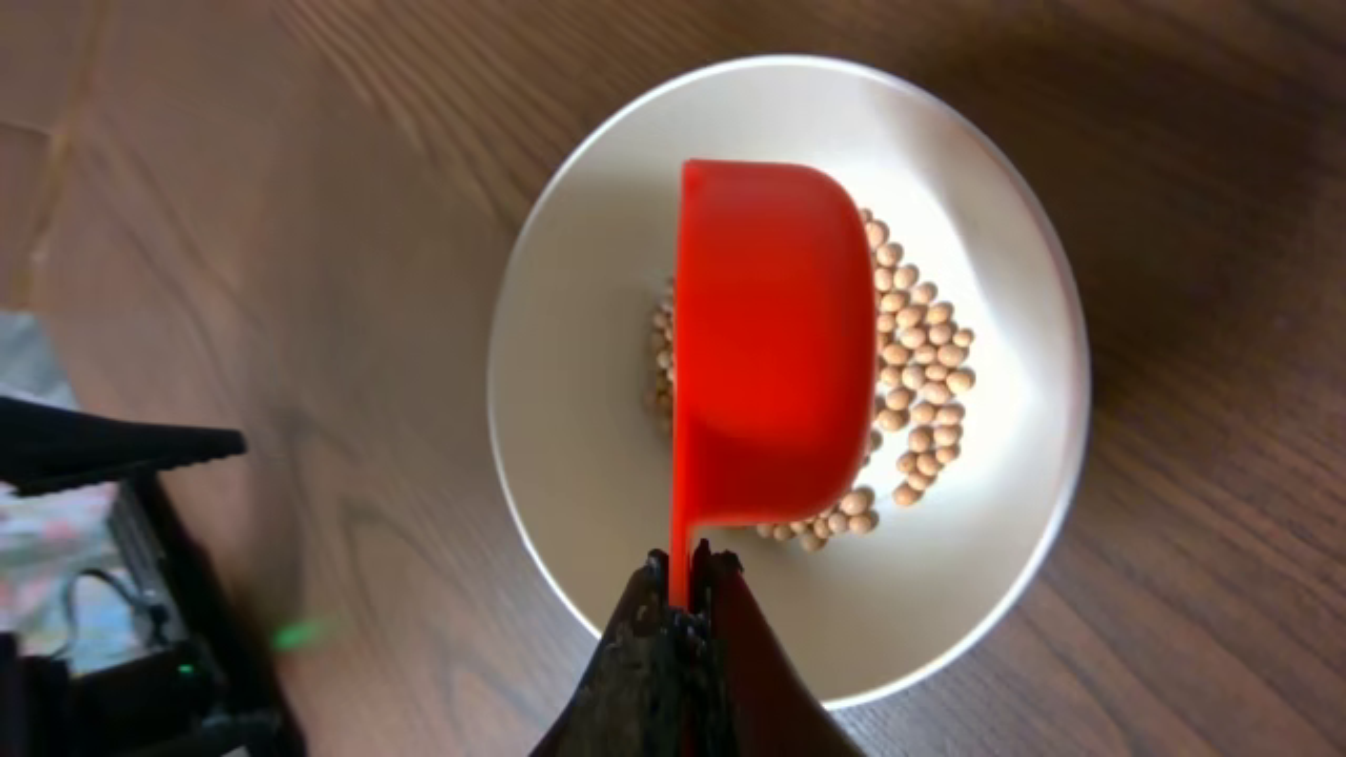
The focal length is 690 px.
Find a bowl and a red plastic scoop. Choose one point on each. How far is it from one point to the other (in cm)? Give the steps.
Bowl: at (886, 602), depth: about 18.7 cm
Red plastic scoop: at (772, 345), depth: about 9.2 cm
Offset across the image: about 8.1 cm
Depth offset = 18.7 - 9.2 = 9.5 cm
Straight-line distance = sqrt(offset across the image^2 + depth offset^2) = sqrt(8.1^2 + 9.5^2) = 12.5 cm
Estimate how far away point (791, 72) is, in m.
0.168
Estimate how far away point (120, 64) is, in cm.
62.2
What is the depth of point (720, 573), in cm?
8.6
